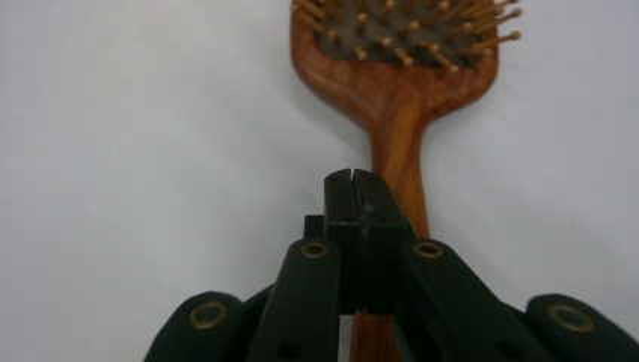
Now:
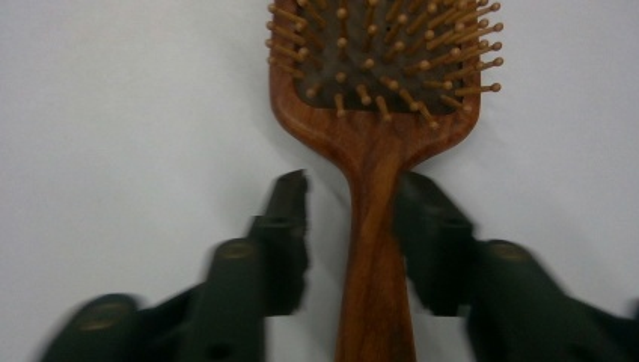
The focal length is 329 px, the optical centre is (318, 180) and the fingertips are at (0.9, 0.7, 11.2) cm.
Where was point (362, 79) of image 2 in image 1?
[382, 31]
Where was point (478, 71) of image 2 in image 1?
[495, 26]
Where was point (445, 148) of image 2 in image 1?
[465, 103]
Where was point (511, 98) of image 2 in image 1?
[529, 57]
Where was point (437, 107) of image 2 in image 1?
[457, 61]
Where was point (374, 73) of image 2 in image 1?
[394, 25]
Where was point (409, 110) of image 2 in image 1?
[429, 63]
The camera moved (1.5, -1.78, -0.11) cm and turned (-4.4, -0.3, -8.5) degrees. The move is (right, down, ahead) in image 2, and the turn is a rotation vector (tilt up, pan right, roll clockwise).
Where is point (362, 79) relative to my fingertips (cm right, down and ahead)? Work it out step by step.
Match in image 1: (382, 31)
Lens distortion: small
With the camera's turn undone = (382, 31) rotated by (4.4, 0.3, 8.5) degrees = (410, 11)
Disparity in y = 11 - 79 = -68 px
Pixels from centre = 11 - 180 = -169 px
Depth = (focal length * move down - pixels from centre * move ahead) / disparity = (329 * (-1.78) - (-169) * (-0.11)) / (-68) = (-585.62 - 18.59) / (-68) = -604.21 / (-68) = 8.9 cm
Right of the camera = (x - centre x) * depth / focal length = (362 - 318) * 8.9 / 329 = 1.2 cm
Down from the camera = (y - centre y) * depth / focal length = (79 - 180) * 8.9 / 329 = -2.7 cm
From the fingertips = (right, down, depth) - fingertips = (1.2, -2.7, 8.9) - (0.9, 0.7, 11.2) = (0.3, -3.4, -2.3) cm
Between the fingers? no
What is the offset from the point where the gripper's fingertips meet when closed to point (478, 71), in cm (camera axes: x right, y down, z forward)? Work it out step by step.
Match in image 1: (495, 26)
Lens distortion: small
With the camera's turn undone = (495, 26) rotated by (4.4, 0.3, 8.5) degrees = (527, 23)
Disparity in x = 527 - 478 = 49 px
Pixels from centre = 527 - 318 = 209 px
Depth = (focal length * move right - pixels from centre * move ahead) / disparity = (329 * 1.5 - 209 * (-0.11)) / 49 = (493.5 - (-22.99)) / 49 = 516.49 / 49 = 10.5 cm
Right of the camera = (x - centre x) * depth / focal length = (478 - 318) * 10.5 / 329 = 5.1 cm
Down from the camera = (y - centre y) * depth / focal length = (71 - 180) * 10.5 / 329 = -3.5 cm
From the fingertips = (right, down, depth) - fingertips = (5.1, -3.5, 10.5) - (0.9, 0.7, 11.2) = (4.2, -4.2, -0.7) cm
Between the fingers? no
